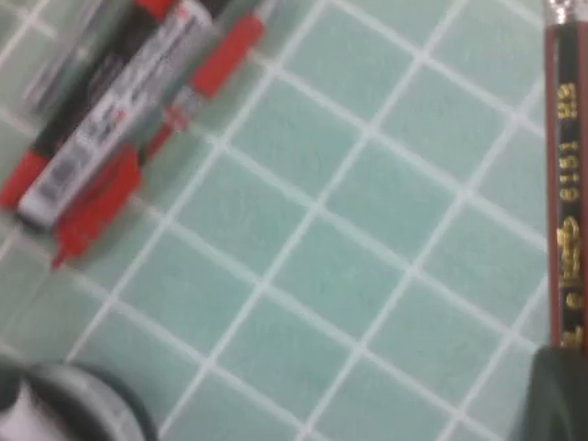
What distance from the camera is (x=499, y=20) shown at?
1.238 feet

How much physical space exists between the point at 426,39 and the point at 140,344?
0.618 ft

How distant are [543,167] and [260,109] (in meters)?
0.129

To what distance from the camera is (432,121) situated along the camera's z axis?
36.8 cm

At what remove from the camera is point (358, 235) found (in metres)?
0.357

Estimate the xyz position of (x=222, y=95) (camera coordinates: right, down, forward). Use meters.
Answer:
(-0.033, -0.057, 0.367)

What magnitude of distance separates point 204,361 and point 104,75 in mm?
134

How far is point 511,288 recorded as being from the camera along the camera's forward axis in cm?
35.3

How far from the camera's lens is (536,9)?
380 mm

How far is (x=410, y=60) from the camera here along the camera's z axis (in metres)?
0.373

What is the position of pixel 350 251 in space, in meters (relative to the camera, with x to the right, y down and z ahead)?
(0.025, 0.014, 0.355)

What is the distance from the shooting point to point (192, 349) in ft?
1.129

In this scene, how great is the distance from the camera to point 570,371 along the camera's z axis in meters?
0.098

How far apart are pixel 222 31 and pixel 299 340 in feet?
0.465

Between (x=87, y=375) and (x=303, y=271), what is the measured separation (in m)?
0.102

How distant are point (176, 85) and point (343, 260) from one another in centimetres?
10.7

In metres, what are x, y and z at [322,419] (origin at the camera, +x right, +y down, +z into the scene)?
(0.012, 0.085, 0.339)

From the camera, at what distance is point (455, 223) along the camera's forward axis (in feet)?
1.177
